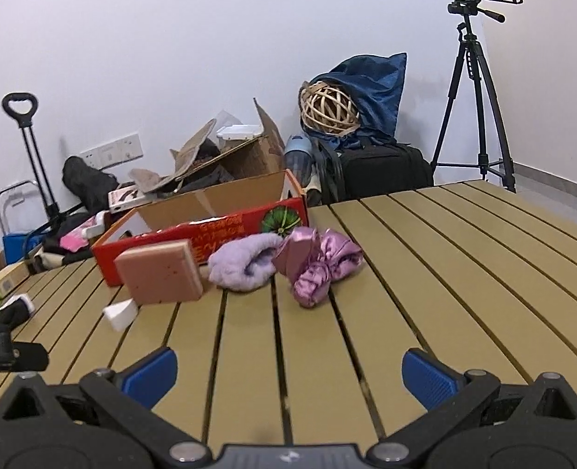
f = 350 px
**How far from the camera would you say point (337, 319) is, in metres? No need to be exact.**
Approximately 0.32 metres.

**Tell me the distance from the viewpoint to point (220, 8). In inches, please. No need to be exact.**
About 40 inches.

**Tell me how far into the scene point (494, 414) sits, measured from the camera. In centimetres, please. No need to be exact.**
7 centimetres, roughly.

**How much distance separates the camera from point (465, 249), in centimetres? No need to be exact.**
Its depth is about 40 centimetres.

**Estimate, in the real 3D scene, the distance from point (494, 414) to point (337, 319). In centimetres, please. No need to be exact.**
Estimated: 25 centimetres.

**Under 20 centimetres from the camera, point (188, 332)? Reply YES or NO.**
NO.

